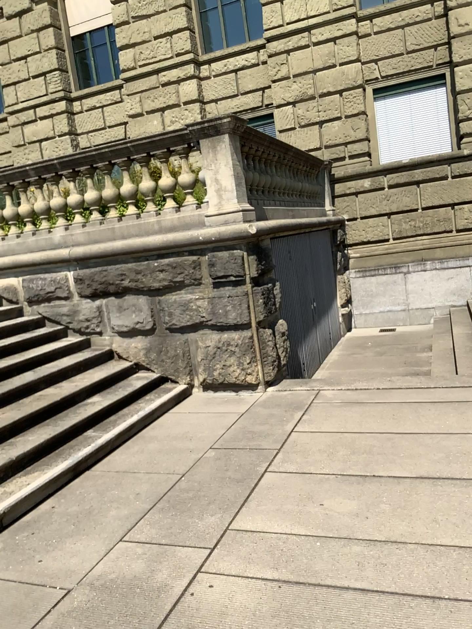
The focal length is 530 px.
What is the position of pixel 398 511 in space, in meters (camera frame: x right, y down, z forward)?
(0.91, 1.14, 2.93)

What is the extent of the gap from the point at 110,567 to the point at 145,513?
1.77ft

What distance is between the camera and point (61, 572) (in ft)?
9.13

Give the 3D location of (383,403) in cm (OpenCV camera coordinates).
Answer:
(135, 87, 477)

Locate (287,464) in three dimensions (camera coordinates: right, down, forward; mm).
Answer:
(375, 1114, 3736)

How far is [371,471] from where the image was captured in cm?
345

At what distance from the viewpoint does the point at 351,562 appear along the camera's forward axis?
8.29 feet

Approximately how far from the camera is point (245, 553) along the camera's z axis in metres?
2.72

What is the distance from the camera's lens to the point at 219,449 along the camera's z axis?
4.17m

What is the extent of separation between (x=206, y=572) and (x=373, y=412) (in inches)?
94.7

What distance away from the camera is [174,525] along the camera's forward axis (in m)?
3.09

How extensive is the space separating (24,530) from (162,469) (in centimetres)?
102

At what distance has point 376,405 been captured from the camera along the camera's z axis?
4.74 meters

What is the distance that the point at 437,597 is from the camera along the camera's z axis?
2219 mm

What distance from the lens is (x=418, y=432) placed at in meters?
4.01
